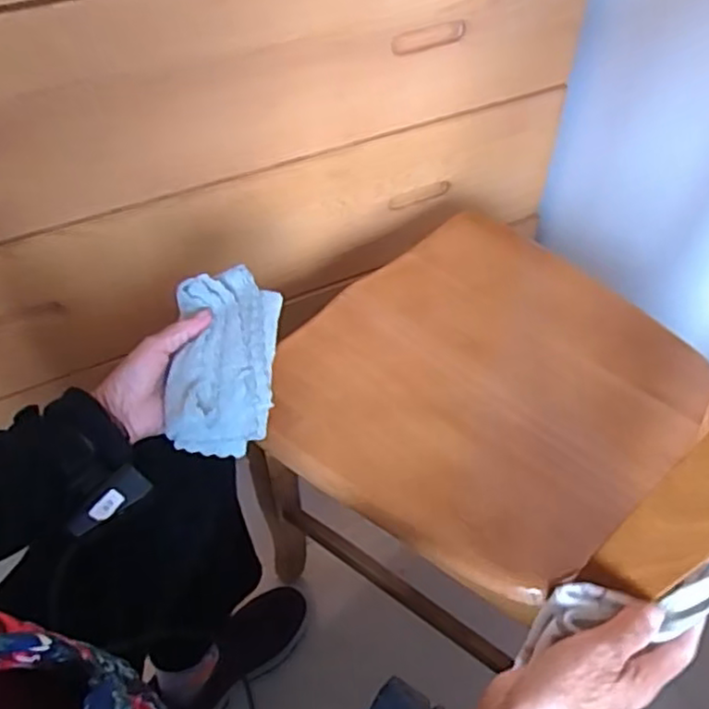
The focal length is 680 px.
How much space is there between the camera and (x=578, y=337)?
26.77 inches

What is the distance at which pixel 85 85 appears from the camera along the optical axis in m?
0.648

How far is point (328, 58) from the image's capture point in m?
0.736

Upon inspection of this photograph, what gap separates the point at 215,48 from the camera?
682 millimetres

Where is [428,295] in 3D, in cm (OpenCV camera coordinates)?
(7.9, -6.0, 72.1)

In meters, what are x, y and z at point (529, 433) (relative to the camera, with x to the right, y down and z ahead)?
(0.162, 0.073, 0.614)

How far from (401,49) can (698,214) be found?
0.406 metres

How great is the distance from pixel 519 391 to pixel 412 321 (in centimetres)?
13.3

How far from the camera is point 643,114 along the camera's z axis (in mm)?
826

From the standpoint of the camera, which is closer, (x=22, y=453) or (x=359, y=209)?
(x=22, y=453)

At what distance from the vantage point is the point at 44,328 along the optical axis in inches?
31.25

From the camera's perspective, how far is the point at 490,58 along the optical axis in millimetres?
819

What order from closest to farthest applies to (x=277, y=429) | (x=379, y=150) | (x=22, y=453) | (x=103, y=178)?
(x=22, y=453), (x=277, y=429), (x=103, y=178), (x=379, y=150)

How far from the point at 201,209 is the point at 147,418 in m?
0.311

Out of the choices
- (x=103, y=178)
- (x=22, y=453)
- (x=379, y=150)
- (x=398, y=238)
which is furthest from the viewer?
(x=398, y=238)

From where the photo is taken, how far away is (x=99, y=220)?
0.738m

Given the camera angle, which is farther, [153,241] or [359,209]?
[359,209]

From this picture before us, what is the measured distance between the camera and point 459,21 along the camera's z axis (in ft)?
2.537

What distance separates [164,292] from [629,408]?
21.03 inches

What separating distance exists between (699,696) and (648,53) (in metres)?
0.809

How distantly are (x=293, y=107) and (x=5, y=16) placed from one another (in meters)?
0.273

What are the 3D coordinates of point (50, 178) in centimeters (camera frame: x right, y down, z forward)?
(-29.4, -16.7, 68.9)

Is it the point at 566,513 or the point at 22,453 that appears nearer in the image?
the point at 22,453
